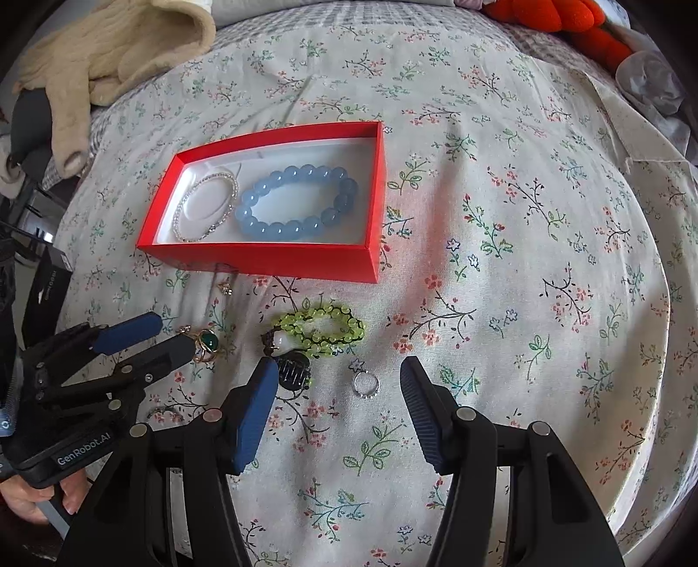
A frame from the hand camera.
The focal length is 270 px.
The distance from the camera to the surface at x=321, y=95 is 253 millimeters.
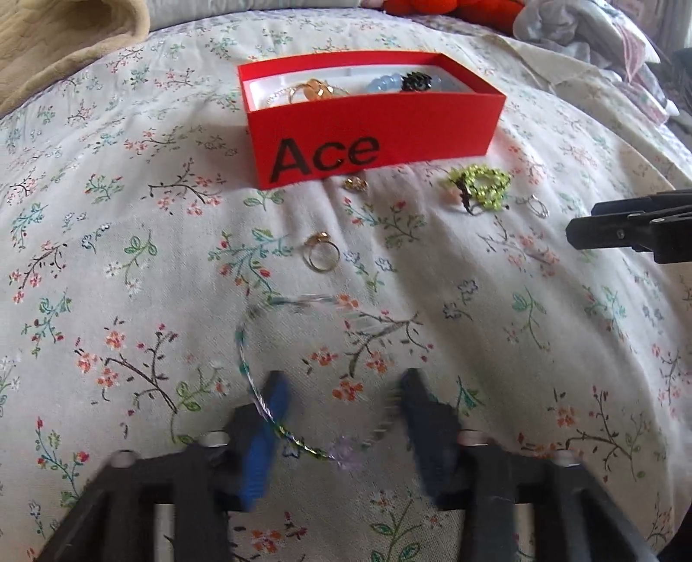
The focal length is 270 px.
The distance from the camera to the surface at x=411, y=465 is 107 millimeters.
